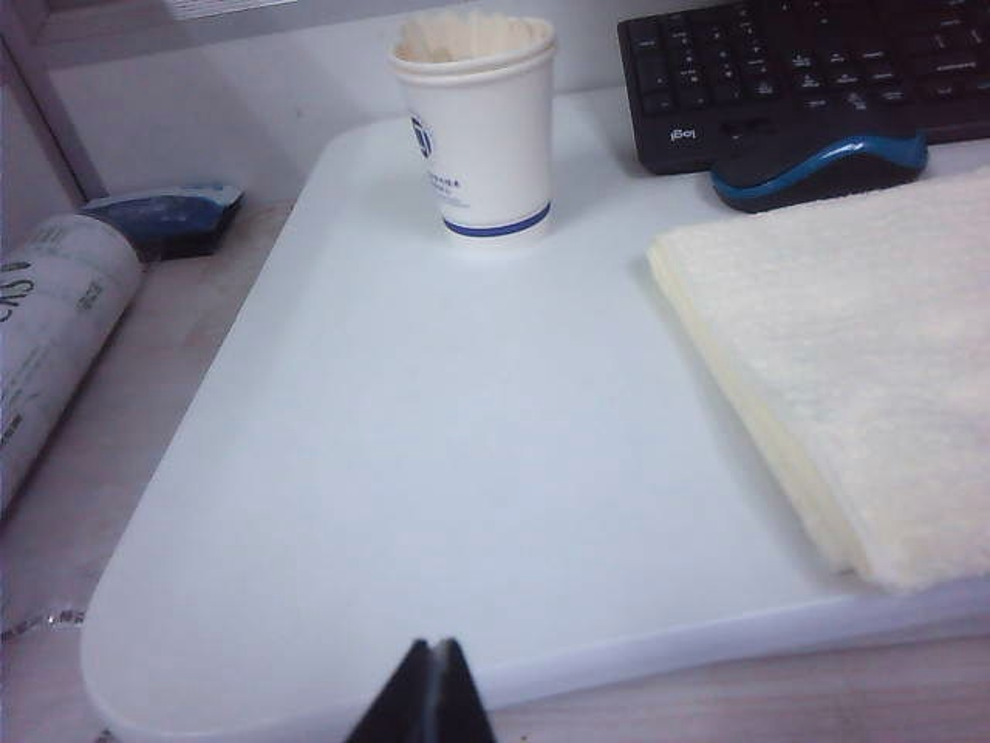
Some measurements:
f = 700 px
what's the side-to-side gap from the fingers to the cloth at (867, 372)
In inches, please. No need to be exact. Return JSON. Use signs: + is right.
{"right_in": 5}
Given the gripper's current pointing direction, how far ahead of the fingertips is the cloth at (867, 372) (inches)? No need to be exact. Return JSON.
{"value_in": 5}
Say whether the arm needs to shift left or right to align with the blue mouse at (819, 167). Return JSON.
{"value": "right"}
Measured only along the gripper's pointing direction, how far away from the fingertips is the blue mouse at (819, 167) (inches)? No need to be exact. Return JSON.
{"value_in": 10}
